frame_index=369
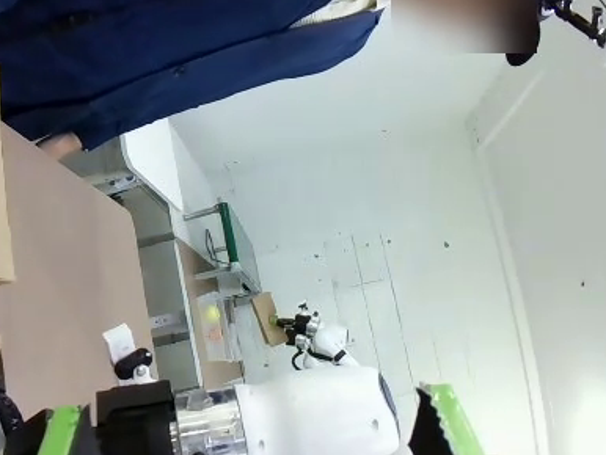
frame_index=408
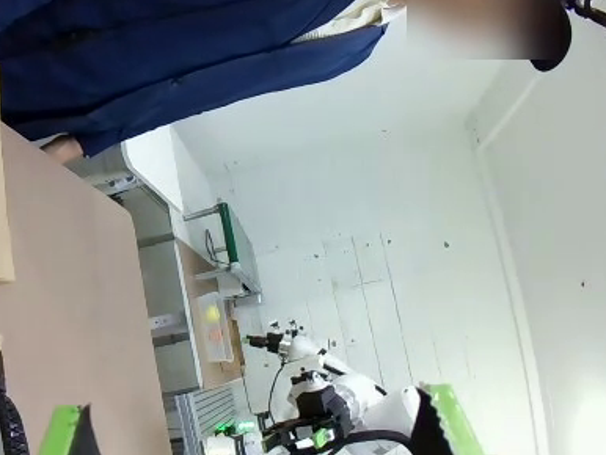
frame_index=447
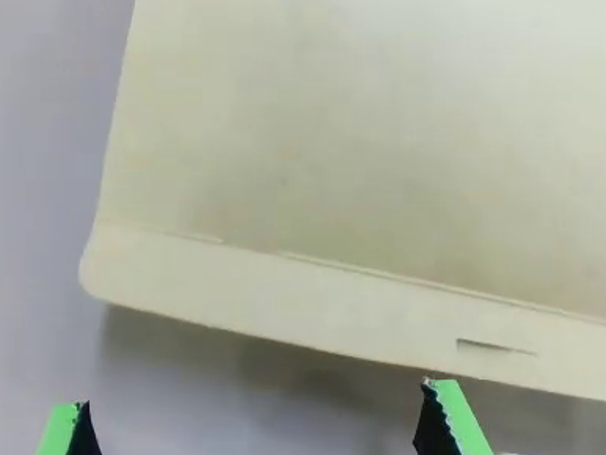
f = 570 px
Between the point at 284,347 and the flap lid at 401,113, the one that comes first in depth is the flap lid at 401,113.
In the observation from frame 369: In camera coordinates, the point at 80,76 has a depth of 0.77 m.
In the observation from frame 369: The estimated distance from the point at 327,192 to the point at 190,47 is 2.98 m.
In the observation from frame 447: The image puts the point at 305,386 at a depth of 0.20 m.
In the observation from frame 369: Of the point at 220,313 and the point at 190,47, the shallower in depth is the point at 190,47.
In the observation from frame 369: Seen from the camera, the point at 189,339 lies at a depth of 1.96 m.
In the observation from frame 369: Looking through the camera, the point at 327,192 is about 3.75 m away.
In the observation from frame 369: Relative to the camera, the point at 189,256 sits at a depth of 2.15 m.
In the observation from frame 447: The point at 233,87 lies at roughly 0.16 m from the camera.
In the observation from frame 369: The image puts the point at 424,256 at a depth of 3.55 m.
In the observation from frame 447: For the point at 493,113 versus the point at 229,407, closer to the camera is the point at 493,113.
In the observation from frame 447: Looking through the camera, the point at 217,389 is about 0.20 m away.
